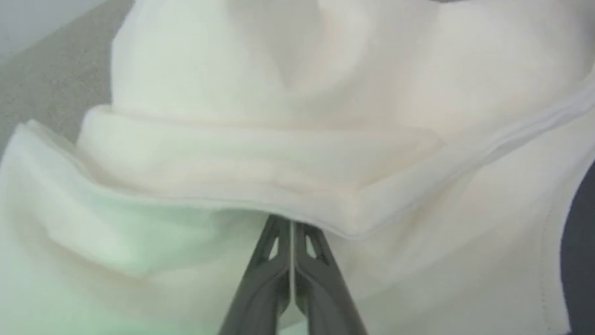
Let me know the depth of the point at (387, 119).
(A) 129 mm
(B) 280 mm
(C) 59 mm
(A)
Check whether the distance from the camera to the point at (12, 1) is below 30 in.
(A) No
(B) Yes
(B)
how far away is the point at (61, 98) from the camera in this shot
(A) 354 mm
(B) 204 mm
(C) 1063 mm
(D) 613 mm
(B)
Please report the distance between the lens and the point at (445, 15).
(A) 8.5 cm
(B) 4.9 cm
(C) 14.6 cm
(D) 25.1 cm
(C)
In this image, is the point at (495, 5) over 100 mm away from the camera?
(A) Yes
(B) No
(A)
